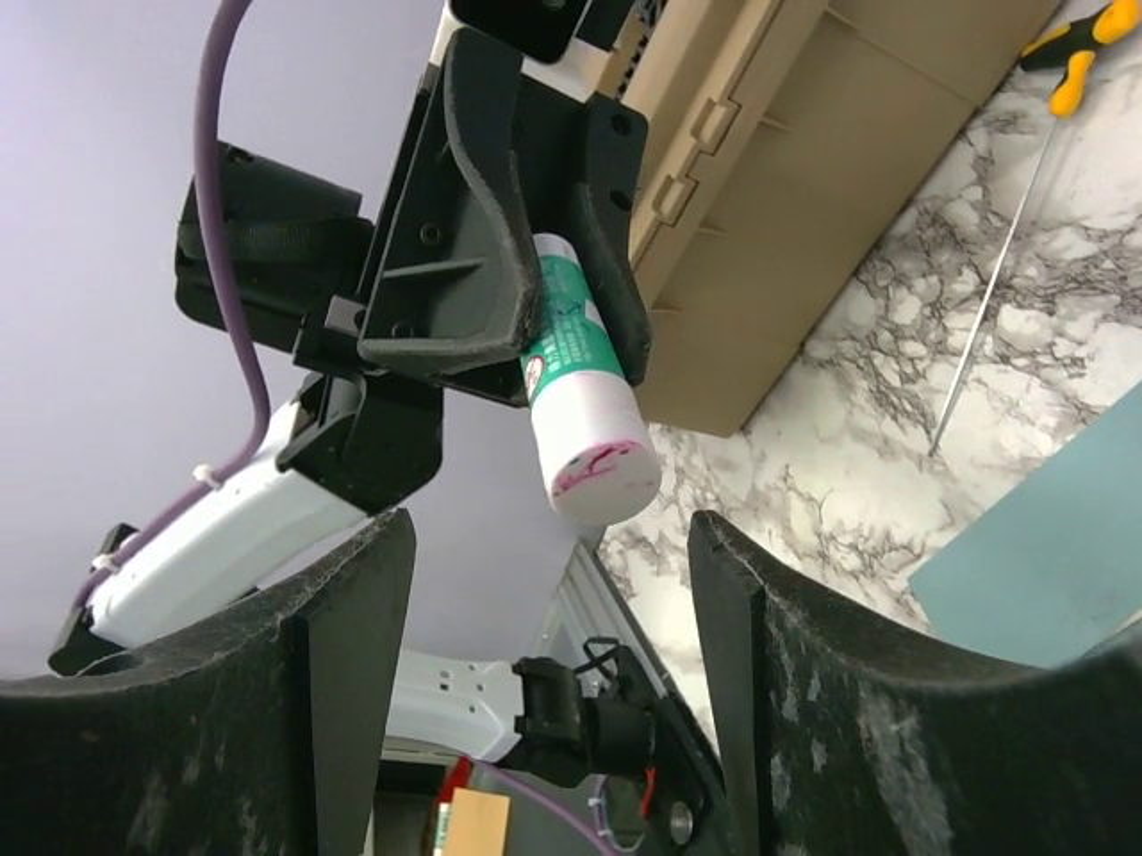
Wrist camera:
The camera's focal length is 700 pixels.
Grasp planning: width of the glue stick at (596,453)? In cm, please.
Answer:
I'd say 1.8 cm.
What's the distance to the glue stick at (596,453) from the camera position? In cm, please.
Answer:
Maybe 11.2 cm.
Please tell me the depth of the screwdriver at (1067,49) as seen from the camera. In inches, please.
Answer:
I'd estimate 15.4 in.
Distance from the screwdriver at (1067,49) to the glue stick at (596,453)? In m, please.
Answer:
My estimate is 0.449 m.
